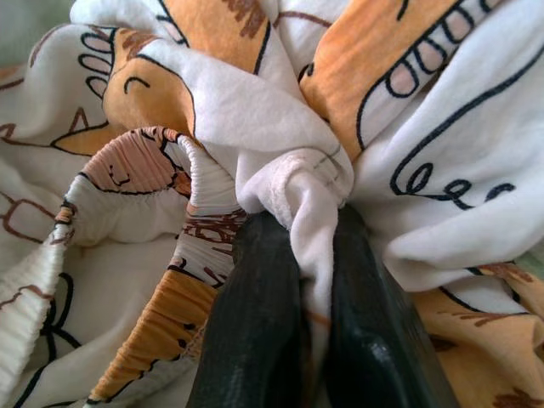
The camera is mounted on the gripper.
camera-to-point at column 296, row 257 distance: 62mm.
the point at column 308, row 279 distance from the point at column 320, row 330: 9mm.
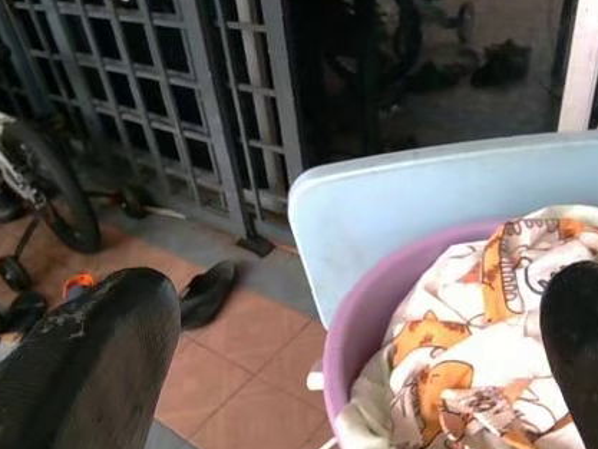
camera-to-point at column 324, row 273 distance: 549mm.
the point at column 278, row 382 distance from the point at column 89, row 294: 1074mm.
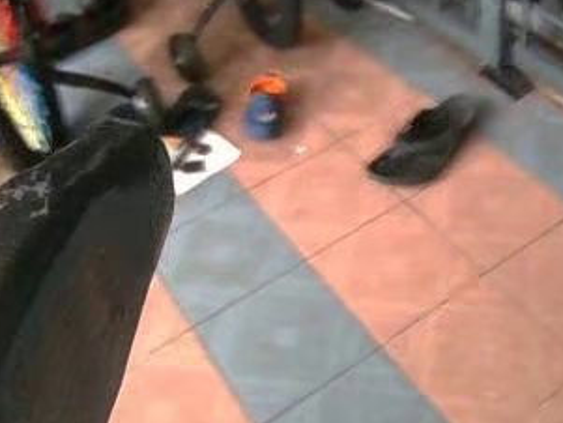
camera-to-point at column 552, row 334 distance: 988mm.
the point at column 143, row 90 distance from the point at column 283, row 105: 249mm.
